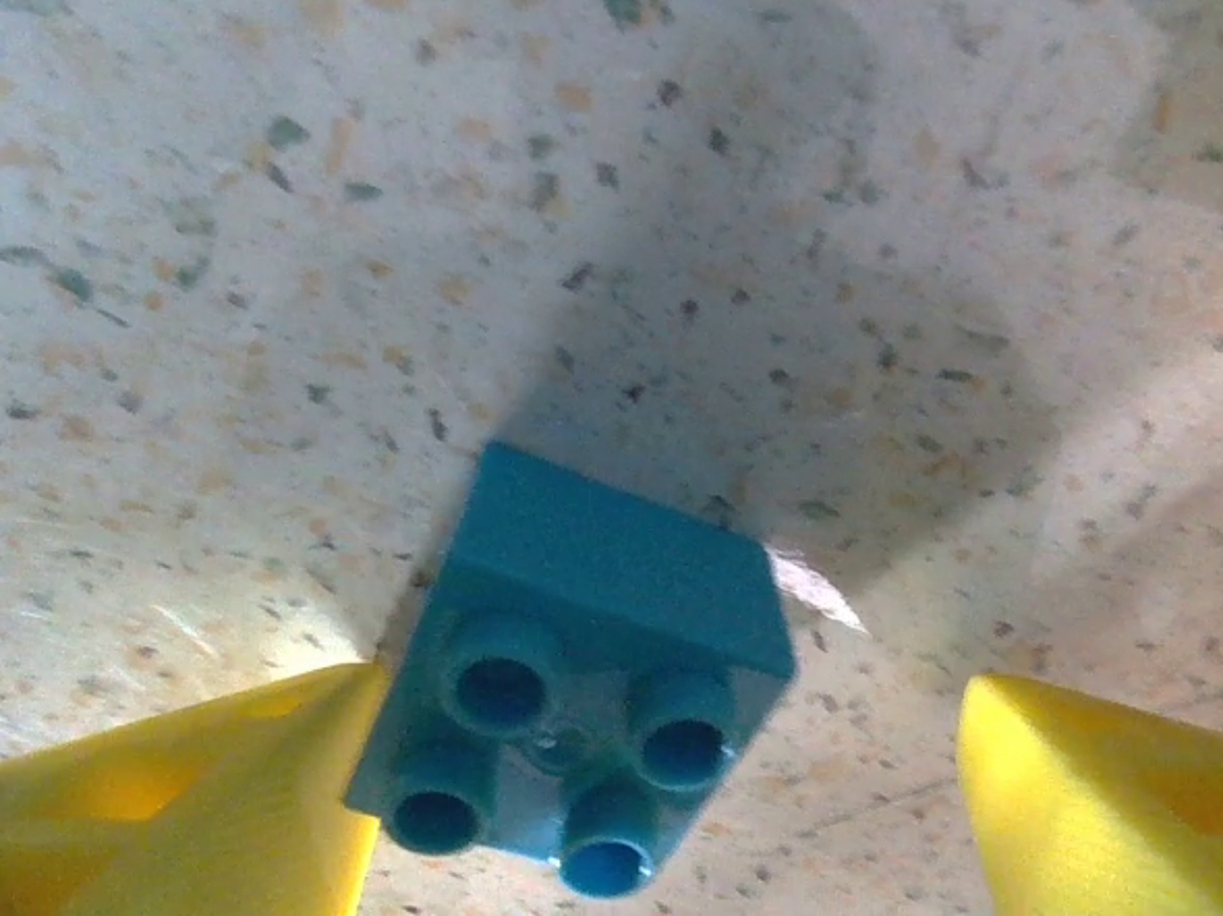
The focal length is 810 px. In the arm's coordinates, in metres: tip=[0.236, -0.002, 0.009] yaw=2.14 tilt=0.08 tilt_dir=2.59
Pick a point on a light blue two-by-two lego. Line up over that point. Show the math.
Light blue two-by-two lego: pixel (581, 678)
Spot straight below the gripper: (674, 713)
Gap right in the image: about -0.010 m
Gap up in the image: about 0.020 m
Image right, in the arm's axes = (cos(yaw), sin(yaw)) = (cos(2.14), sin(2.14)) = (-0.539, 0.842)
Image up, in the arm's axes = (-sin(yaw), cos(yaw)) = (-0.842, -0.539)
Move = gap right * image right + gap up * image up = -0.010 * (-0.539, 0.842) + 0.020 * (-0.842, -0.539) = (-0.011, -0.019) m
Goal = tip + move = (0.236, -0.002) + (-0.011, -0.019) = (0.225, -0.021) m
Length of the move = sqrt((-0.011)^2 + (-0.019)^2) = 0.022 m
Lined up before moving (within 0.02 m)? 0.022 >= 0.02, so no
